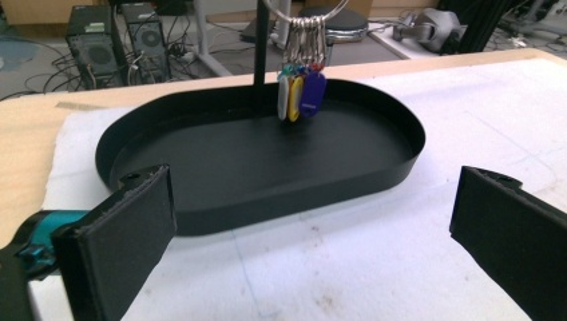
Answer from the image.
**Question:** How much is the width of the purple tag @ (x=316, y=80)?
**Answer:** 2.2 centimeters.

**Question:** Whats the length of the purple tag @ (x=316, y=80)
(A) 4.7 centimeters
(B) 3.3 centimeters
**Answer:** A

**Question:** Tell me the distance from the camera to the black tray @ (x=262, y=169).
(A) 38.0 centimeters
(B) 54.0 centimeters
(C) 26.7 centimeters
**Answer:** C

